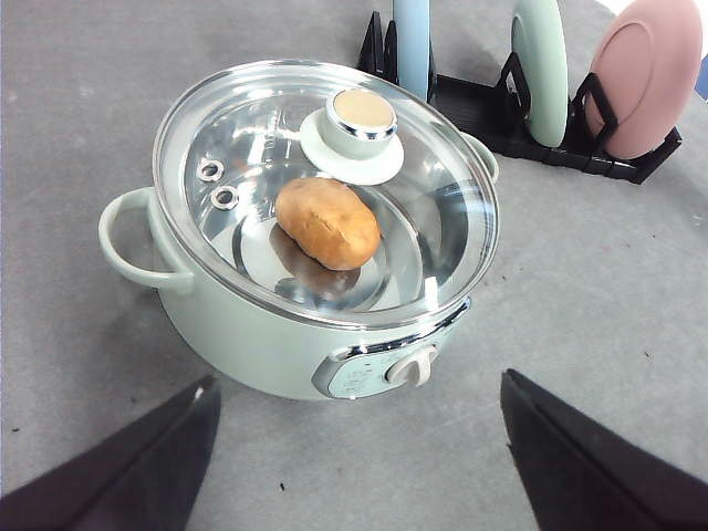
(1) how long is the potato @ (321, 212) actually, not in the image
Answer in a sentence.
Solution: Measured end to end, the potato @ (321, 212) is approximately 8.9 centimetres.
(2) Before the grasp: does the potato @ (321, 212) fit within a 8.2 centimetres grip aperture? True or false?
Solution: true
(3) How wide is the knob @ (412, 370) where the fingers would close on it? Answer in a sentence.
Solution: For the knob @ (412, 370), the width is 3.4 centimetres.
